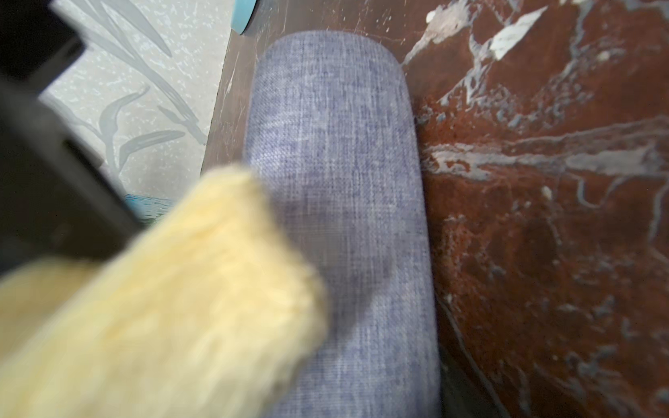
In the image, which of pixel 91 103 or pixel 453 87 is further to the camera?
pixel 91 103

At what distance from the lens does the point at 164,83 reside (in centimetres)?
52.5

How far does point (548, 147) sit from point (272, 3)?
13.77 inches

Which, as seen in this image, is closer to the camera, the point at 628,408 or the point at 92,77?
the point at 628,408

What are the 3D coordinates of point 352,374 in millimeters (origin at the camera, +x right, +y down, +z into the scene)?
(4, 37, 65)

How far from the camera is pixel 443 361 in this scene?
8.3cm

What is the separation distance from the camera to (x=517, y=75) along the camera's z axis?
8.8 centimetres

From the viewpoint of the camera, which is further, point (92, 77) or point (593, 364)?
point (92, 77)

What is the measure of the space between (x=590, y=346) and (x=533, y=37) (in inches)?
3.36

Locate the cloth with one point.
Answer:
(140,342)

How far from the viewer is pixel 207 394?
5.5cm

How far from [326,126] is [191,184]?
24.26 inches

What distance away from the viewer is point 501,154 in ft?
0.293

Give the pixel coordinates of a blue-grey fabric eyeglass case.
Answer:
(340,216)

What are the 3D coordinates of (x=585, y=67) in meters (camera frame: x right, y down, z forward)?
(0.070, -0.037, 0.074)

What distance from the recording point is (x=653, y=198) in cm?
6.1

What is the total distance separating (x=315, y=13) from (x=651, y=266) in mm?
245

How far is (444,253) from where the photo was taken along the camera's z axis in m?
0.101

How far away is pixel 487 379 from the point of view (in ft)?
0.274
